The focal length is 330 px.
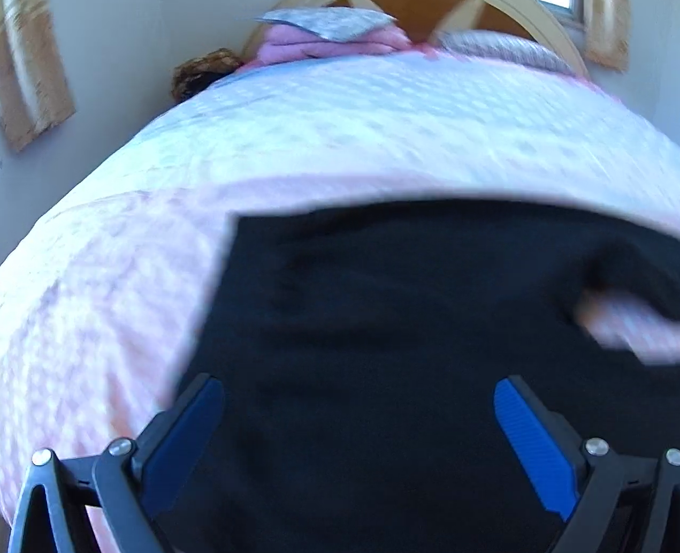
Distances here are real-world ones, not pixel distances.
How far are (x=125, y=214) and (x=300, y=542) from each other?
409mm

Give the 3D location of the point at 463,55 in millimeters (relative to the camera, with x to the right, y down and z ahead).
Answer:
(468, -871, 1011)

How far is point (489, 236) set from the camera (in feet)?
0.796

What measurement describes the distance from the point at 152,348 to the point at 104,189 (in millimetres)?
404

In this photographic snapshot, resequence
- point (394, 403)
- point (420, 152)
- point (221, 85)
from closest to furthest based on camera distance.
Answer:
point (394, 403) < point (420, 152) < point (221, 85)

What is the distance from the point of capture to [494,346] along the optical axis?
0.175 metres

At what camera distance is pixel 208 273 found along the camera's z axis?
0.258 meters

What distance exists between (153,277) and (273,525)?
0.750 feet

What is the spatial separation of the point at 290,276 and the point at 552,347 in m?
0.182

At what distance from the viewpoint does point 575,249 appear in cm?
18.5

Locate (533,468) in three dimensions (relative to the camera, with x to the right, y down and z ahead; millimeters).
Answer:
(55, 55, 70)

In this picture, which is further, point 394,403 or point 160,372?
point 160,372

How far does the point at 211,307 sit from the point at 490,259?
20.5 cm

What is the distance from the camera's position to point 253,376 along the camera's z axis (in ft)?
0.587

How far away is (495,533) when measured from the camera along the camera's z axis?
0.340 feet

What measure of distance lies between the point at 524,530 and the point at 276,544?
0.116m

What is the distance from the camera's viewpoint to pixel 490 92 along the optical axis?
0.604 metres

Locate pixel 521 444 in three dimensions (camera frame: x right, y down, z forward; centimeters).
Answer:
(5.5, 5.2, 8.0)

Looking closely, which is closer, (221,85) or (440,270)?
(440,270)

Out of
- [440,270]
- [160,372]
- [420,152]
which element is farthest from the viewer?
[420,152]

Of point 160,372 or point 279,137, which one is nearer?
point 160,372

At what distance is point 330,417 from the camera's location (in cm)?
15.9

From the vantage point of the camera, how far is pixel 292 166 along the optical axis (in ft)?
1.224
